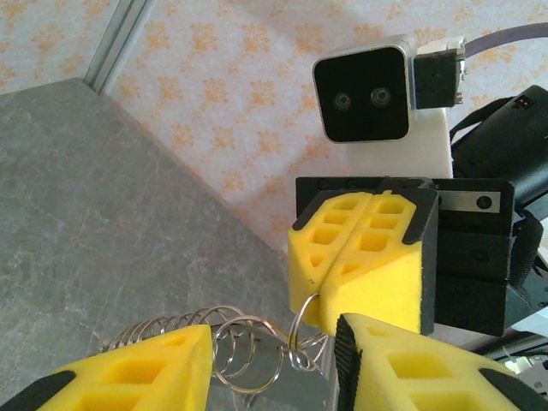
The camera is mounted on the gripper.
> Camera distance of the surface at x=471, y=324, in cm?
14.9 centimetres
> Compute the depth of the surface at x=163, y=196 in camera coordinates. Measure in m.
0.612 metres
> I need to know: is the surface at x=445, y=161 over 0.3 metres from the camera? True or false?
false
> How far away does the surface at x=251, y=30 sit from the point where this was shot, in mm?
573 millimetres
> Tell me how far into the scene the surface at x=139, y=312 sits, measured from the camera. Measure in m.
0.456 metres
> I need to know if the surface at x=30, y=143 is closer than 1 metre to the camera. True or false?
true
